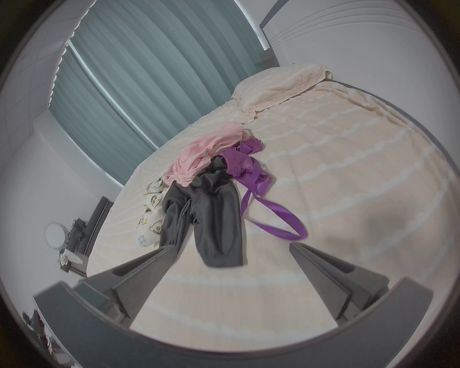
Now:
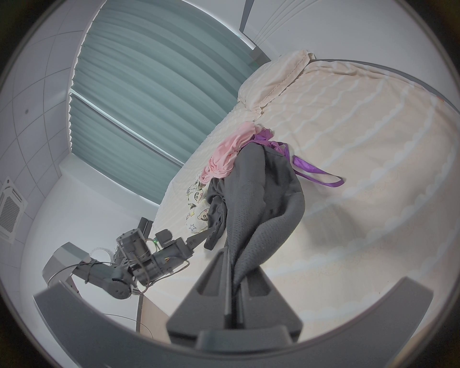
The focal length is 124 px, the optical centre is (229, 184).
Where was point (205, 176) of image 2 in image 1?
[170, 175]
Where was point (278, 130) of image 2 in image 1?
[271, 145]
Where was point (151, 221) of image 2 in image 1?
[111, 203]
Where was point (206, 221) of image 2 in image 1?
[159, 235]
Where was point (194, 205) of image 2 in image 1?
[149, 210]
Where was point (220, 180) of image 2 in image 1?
[183, 187]
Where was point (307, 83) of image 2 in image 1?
[315, 101]
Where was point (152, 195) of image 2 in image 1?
[117, 174]
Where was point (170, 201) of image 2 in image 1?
[132, 188]
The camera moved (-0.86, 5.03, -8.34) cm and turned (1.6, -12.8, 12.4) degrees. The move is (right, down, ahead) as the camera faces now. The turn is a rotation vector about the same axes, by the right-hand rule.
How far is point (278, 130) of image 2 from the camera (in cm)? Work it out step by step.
Match in image 1: (271, 145)
Lens distortion: too large to triangulate
Estimated depth ≈ 36.3 cm
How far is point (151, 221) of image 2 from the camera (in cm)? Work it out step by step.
Match in image 1: (111, 203)
Lens distortion: too large to triangulate
Estimated depth ≈ 250.8 cm
